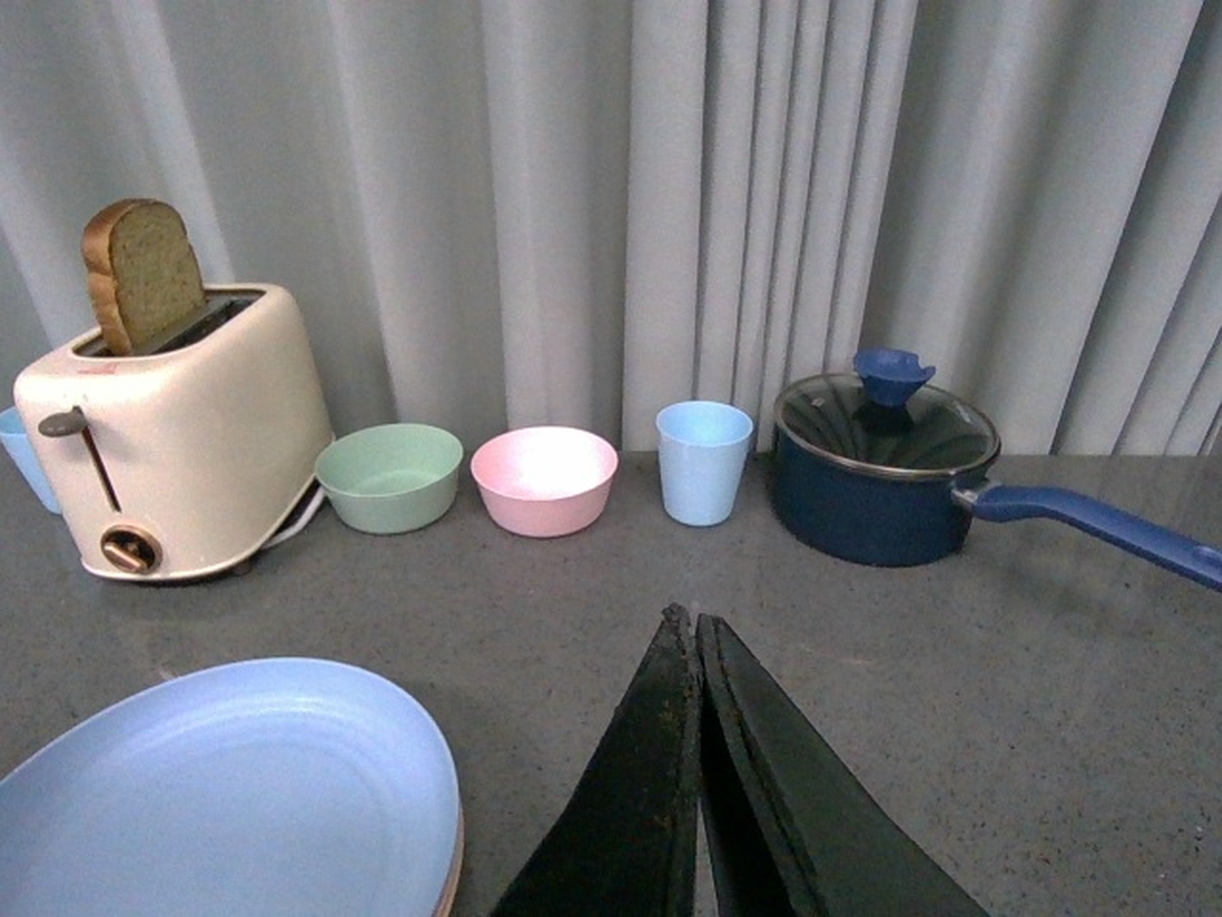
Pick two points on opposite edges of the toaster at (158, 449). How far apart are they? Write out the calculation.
Real size ≈ 21.0 cm
Edges: (55, 490), (320, 388)
Size in the image = √((320 − 55)² + (490 − 388)²) = 284 px
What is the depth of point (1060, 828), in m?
0.384
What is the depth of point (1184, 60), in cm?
55.1
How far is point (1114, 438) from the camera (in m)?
0.714
